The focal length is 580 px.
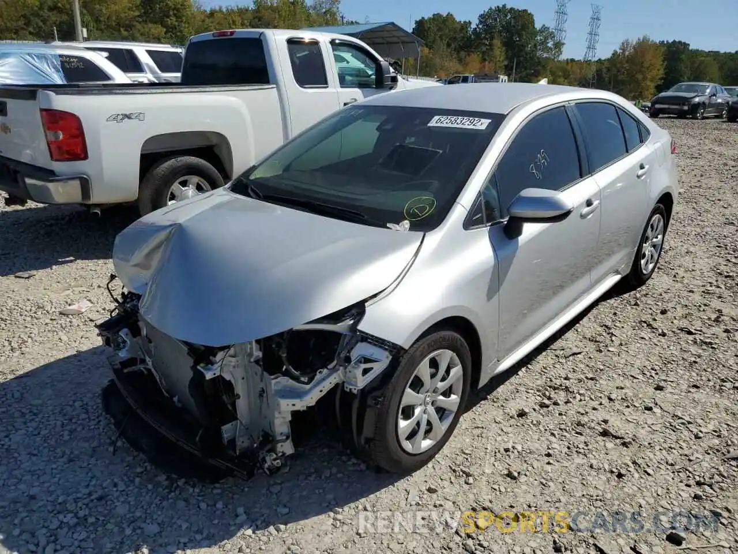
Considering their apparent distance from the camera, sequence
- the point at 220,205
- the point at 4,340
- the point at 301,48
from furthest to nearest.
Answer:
1. the point at 301,48
2. the point at 4,340
3. the point at 220,205

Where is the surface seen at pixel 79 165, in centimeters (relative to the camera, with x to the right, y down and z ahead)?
(-250, -96, 502)

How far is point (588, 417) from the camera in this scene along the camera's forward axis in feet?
11.0

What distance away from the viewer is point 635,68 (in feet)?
209

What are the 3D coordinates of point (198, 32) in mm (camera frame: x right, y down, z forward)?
(-16206, -23280, 55344)

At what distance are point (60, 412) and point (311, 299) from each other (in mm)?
1910

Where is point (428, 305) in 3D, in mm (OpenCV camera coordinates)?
(262, 127, 2584)

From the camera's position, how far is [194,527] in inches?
100

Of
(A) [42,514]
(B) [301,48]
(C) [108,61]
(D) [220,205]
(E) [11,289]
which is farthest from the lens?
(C) [108,61]

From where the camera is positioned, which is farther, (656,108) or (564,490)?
(656,108)

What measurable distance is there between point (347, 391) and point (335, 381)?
0.07 metres

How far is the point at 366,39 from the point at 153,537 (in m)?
35.3

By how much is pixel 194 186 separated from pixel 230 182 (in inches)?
94.1

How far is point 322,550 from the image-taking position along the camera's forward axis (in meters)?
2.45

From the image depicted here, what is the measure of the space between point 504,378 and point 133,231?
7.84 feet

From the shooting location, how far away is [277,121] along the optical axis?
6.44 metres

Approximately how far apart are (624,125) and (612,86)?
7112cm

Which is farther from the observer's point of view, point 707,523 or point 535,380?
point 535,380

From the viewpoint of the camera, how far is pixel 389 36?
1336 inches

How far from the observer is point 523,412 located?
338cm

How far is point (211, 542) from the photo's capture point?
2480 mm

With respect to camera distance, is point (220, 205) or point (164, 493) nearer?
point (164, 493)

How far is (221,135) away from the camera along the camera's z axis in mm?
5988
